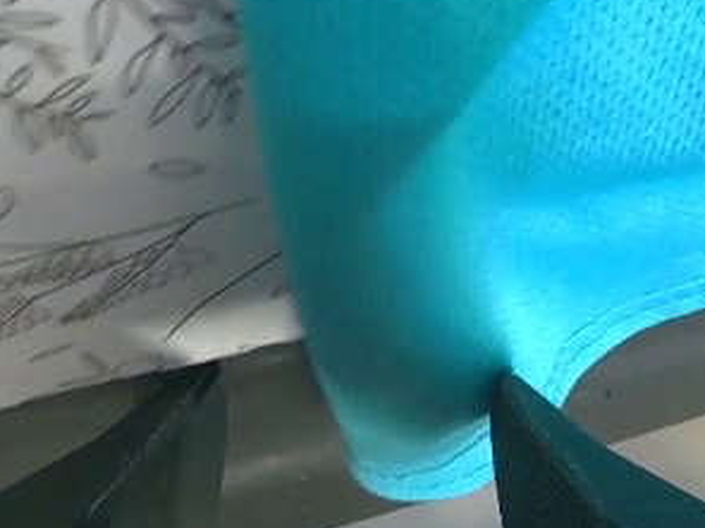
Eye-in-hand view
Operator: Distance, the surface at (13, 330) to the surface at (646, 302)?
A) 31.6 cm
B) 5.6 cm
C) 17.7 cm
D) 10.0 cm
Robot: D) 10.0 cm
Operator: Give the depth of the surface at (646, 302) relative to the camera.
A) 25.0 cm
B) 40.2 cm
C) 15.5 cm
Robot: C) 15.5 cm
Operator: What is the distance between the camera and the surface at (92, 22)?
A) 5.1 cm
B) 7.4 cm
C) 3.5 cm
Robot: B) 7.4 cm
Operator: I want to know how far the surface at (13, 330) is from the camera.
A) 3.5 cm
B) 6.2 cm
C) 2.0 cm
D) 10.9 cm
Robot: D) 10.9 cm
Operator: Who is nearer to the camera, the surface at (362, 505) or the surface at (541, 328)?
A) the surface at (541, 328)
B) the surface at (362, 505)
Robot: A) the surface at (541, 328)
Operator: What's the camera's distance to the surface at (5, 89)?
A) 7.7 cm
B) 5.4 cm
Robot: A) 7.7 cm
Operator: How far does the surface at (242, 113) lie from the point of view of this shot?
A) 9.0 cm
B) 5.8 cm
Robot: A) 9.0 cm
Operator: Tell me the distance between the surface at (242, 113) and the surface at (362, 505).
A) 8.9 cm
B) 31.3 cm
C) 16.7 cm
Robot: C) 16.7 cm
